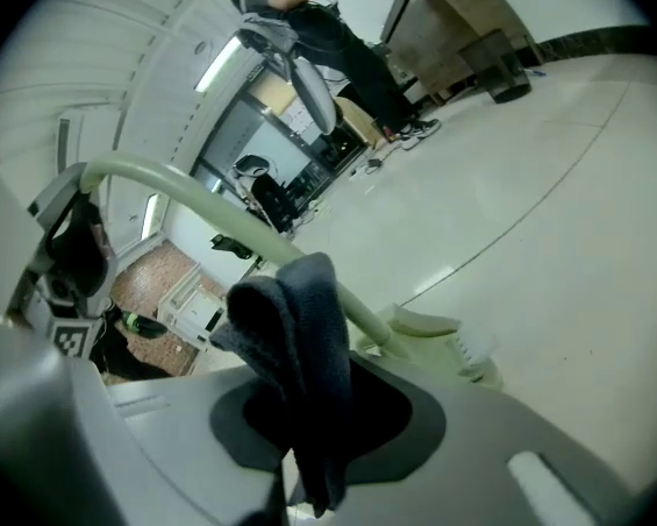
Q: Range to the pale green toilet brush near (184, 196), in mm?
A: Somewhere near 81 mm.
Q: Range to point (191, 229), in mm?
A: Somewhere near 3575 mm.
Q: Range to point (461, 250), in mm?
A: Somewhere near 237 mm.
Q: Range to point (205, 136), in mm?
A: Somewhere near 2745 mm.
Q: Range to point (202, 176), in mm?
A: Somewhere near 3243 mm.
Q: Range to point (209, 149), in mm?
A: Somewhere near 2944 mm.
